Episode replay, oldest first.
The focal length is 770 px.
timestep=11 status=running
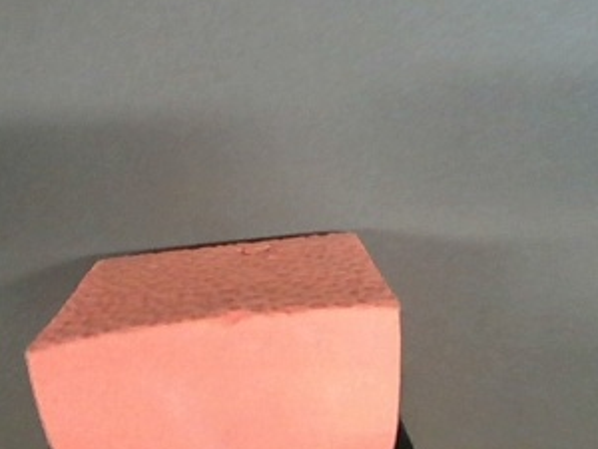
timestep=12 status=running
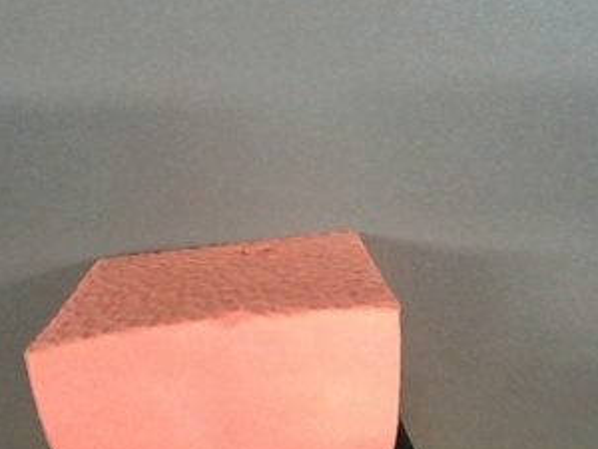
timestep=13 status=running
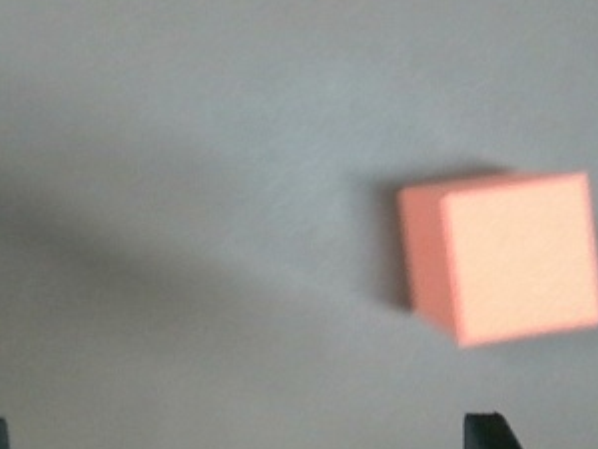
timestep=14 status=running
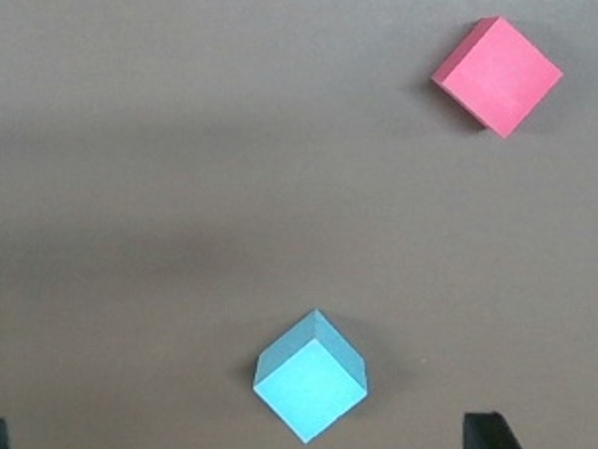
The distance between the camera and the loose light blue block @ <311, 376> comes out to 57.4cm.
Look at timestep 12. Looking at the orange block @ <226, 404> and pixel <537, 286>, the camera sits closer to the orange block @ <226, 404>.
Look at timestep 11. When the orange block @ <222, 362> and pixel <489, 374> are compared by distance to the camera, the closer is the orange block @ <222, 362>.
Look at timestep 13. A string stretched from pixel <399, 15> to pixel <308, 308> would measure 14.2cm.
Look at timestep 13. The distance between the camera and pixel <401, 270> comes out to 36.4cm.
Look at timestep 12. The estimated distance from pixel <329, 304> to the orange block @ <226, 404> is 2.2cm.
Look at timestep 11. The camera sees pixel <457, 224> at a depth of 19.0cm.
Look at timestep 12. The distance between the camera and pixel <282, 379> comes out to 11.9cm.
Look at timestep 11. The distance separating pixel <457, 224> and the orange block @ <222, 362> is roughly 9.0cm.
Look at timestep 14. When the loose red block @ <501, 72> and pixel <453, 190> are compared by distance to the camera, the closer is the loose red block @ <501, 72>.
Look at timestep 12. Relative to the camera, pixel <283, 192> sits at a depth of 17.7cm.
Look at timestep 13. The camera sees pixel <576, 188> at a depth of 30.8cm.
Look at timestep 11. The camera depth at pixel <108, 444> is 12.1cm.
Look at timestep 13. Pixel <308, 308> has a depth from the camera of 35.8cm.
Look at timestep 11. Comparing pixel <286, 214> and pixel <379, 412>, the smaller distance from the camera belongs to pixel <379, 412>.
